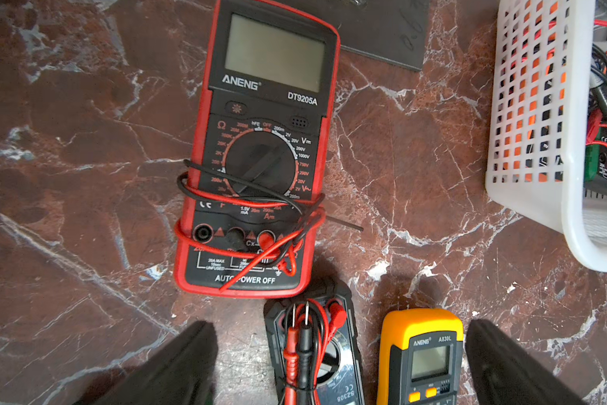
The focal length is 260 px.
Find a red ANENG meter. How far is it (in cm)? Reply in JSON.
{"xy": [252, 218], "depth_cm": 17.0}
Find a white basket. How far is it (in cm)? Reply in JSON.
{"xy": [522, 156], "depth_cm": 20.6}
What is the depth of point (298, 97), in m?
0.179
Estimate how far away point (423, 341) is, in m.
0.207
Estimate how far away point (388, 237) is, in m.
0.238
